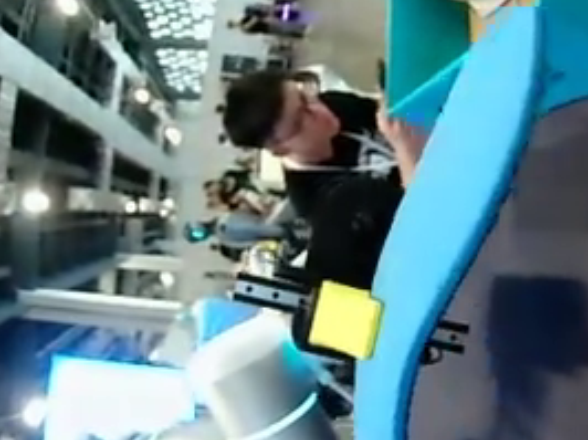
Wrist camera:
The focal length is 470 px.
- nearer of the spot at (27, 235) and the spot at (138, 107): the spot at (27, 235)
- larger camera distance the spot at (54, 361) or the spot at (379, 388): the spot at (54, 361)
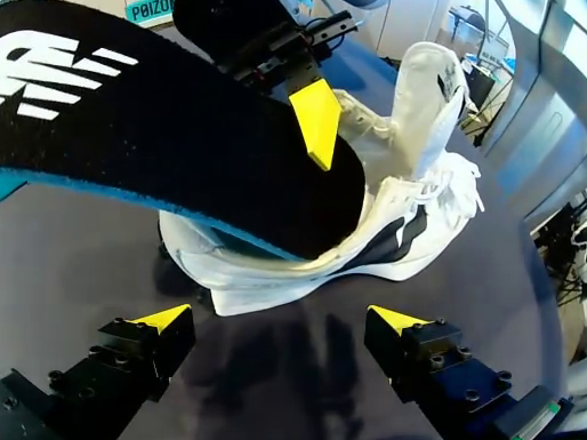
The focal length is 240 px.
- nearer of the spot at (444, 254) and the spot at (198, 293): the spot at (198, 293)
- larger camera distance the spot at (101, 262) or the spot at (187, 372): the spot at (101, 262)
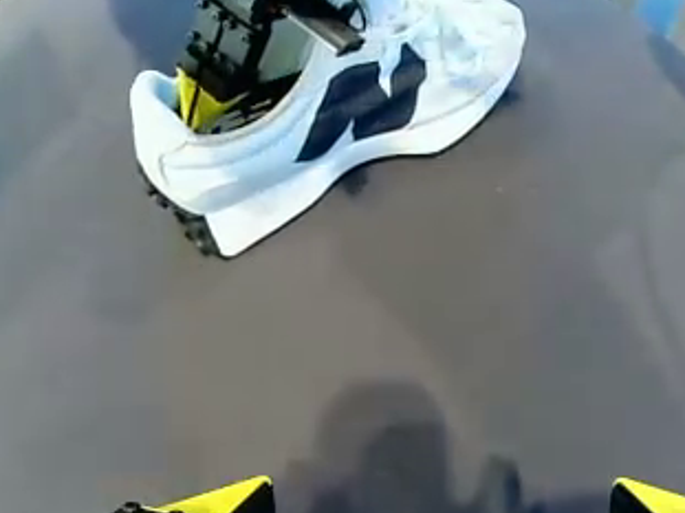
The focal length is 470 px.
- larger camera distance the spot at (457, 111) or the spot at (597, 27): the spot at (597, 27)
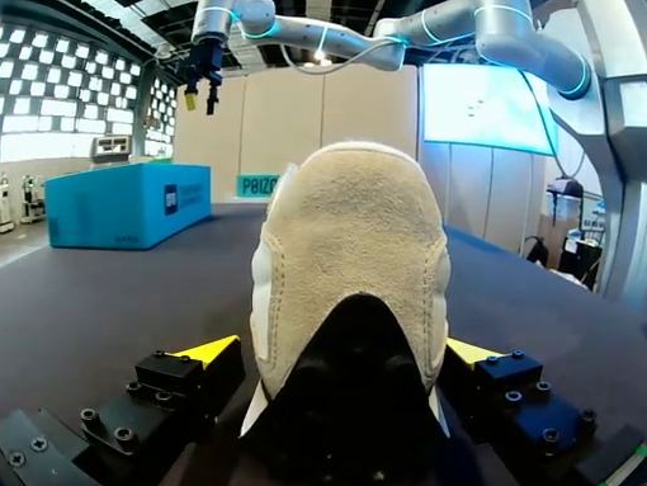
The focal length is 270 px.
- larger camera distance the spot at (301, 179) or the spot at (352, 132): the spot at (352, 132)
